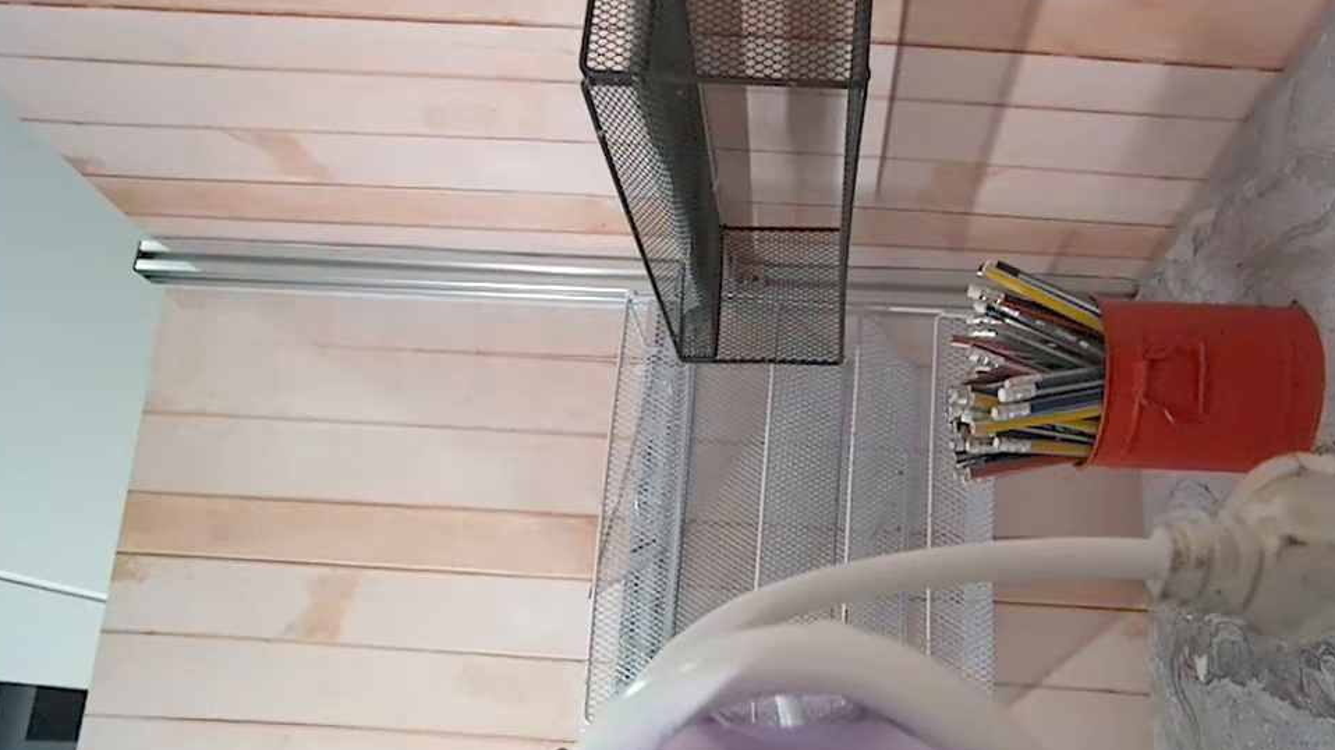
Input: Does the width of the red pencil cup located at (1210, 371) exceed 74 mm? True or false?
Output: true
